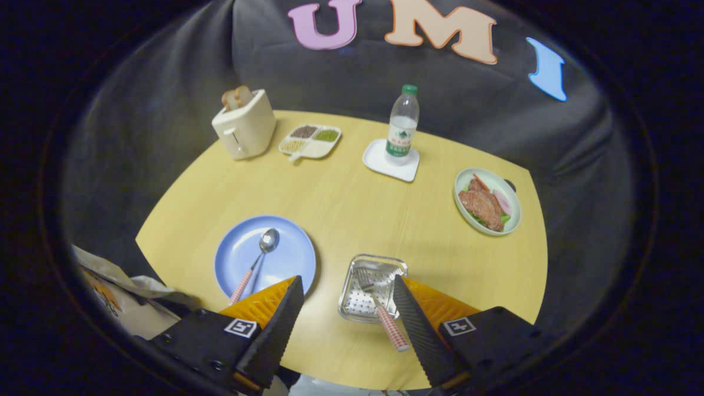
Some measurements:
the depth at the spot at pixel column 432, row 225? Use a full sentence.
Judging by eye, the spot at pixel column 432, row 225 is 37.2 centimeters from the camera.
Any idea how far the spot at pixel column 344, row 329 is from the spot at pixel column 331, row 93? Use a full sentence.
A string stretched from the spot at pixel column 344, row 329 to the spot at pixel column 331, row 93 would measure 80.4 centimeters.
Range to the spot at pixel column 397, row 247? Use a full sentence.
The spot at pixel column 397, row 247 sits 35.0 centimeters from the camera.
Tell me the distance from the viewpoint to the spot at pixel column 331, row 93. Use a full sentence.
The distance from the camera to the spot at pixel column 331, row 93 is 62.8 centimeters.
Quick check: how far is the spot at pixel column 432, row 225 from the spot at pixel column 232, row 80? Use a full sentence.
The real-world distance between the spot at pixel column 432, row 225 and the spot at pixel column 232, row 80 is approximately 110.4 centimeters.
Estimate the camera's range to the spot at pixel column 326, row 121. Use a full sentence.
The spot at pixel column 326, row 121 has a depth from the camera of 62.1 centimeters.
